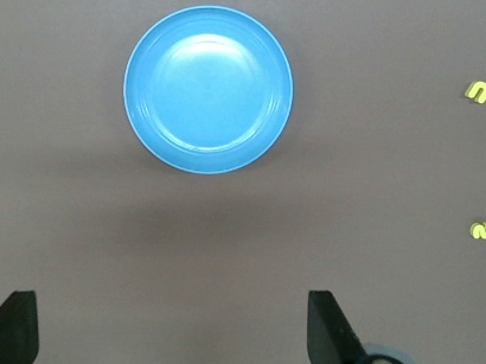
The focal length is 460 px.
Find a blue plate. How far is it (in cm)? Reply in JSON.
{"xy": [208, 89], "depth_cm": 55.5}
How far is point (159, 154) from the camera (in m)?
0.550
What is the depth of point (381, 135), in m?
0.573
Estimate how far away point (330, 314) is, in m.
0.131
